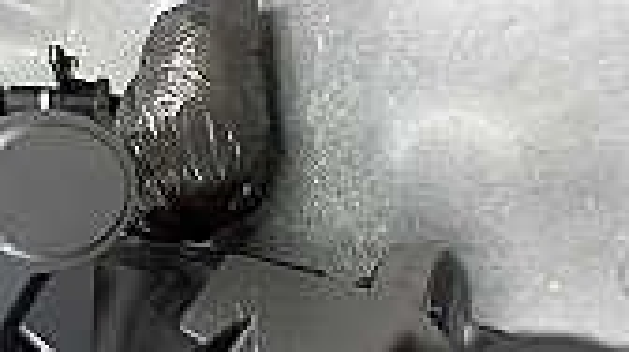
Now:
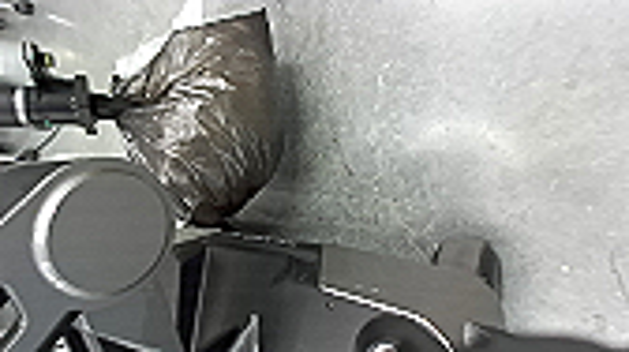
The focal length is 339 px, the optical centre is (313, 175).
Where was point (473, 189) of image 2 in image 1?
[434, 177]
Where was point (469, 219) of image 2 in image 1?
[430, 218]
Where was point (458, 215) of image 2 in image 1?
[415, 213]
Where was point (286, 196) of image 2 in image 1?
hidden
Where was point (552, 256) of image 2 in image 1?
[537, 269]
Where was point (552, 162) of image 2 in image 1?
[537, 138]
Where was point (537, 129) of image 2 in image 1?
[516, 92]
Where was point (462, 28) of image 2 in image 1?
out of view
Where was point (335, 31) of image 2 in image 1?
out of view
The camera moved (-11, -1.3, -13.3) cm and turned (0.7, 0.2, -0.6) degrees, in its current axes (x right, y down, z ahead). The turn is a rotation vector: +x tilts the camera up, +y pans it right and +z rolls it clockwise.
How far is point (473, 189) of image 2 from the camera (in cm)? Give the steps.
In image 1: (434, 177)
Lens distortion: small
Without the rotation = (434, 177) rotated by (-0.7, -0.2, 0.6) degrees = (433, 182)
Shift in x = 433 - 473 = -40 px
Pixels from centre = 433 - 313 = 120 px
Depth = (focal length · move right - pixels from centre · move ahead) / shift = (339 · (-11) - 120 · (-13.3)) / (-40) = (-3729 - (-1596)) / (-40) = -2133 / (-40) = 53.3 cm
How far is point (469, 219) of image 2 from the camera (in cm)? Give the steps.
In image 1: (430, 218)
Lens distortion: small
Without the rotation = (430, 218) rotated by (-0.7, -0.2, 0.6) degrees = (428, 223)
Shift in x = 428 - 469 = -41 px
Pixels from centre = 428 - 313 = 115 px
Depth = (focal length · move right - pixels from centre · move ahead) / shift = (339 · (-11) - 115 · (-13.3)) / (-41) = (-3729 - (-1529.5)) / (-41) = -2199.5 / (-41) = 53.6 cm
